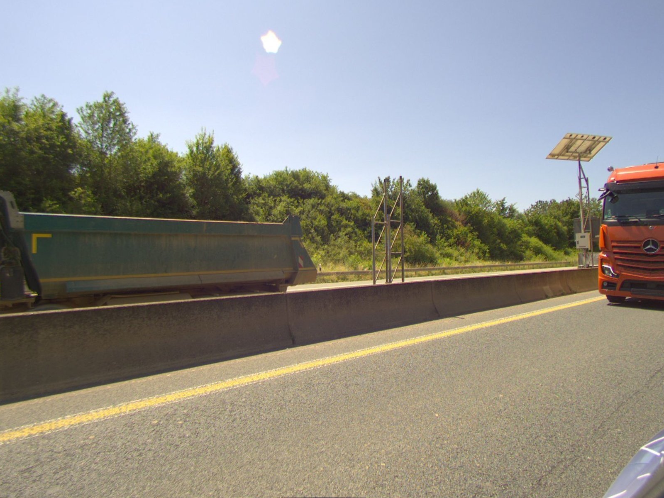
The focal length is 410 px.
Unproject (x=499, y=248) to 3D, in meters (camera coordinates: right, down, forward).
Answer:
(23.53, -0.05, 58.34)

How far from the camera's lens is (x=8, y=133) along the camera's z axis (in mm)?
25944

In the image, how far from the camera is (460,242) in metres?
54.3

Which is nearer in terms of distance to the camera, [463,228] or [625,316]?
[625,316]

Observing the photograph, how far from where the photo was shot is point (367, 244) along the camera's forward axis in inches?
1621

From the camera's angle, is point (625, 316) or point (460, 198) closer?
point (625, 316)

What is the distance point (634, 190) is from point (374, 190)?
42.5 meters

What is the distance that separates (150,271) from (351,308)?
12.8 ft

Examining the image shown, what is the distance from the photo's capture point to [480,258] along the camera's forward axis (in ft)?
169

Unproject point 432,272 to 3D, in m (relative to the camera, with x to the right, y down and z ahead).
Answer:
(9.55, 2.10, 39.57)

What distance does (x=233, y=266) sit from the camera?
29.4 feet

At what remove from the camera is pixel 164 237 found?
7965 mm

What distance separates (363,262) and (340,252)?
9.11 ft

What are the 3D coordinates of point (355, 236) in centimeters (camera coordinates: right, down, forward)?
(241, -124, 4274)

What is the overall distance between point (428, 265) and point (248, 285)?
37241 millimetres

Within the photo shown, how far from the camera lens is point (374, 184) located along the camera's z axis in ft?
177

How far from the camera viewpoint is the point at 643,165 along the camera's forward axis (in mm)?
11017

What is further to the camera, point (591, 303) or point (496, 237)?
point (496, 237)

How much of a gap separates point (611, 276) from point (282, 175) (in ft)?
117

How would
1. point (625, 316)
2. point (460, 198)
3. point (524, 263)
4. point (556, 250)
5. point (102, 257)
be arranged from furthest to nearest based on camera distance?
point (556, 250)
point (460, 198)
point (524, 263)
point (625, 316)
point (102, 257)

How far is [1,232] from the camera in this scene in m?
7.06

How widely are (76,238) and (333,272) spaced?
24.6 meters

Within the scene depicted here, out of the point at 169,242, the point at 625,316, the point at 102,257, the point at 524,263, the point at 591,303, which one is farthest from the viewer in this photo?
the point at 524,263
